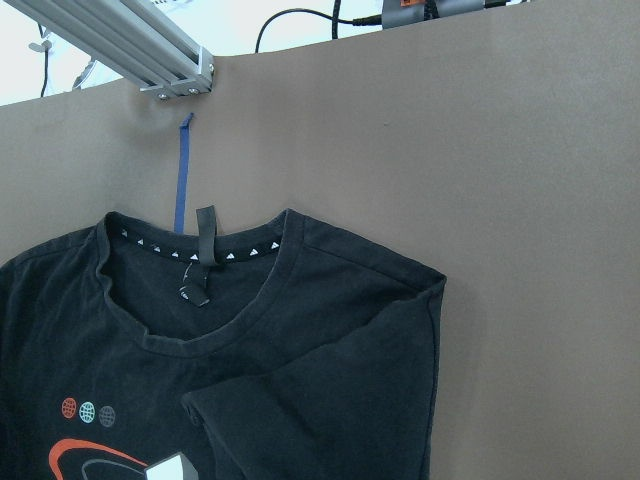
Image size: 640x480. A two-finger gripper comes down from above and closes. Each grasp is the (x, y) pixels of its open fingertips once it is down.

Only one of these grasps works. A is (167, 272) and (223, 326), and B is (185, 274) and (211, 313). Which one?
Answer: B

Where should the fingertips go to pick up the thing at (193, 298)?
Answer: [[179, 281], [214, 311]]

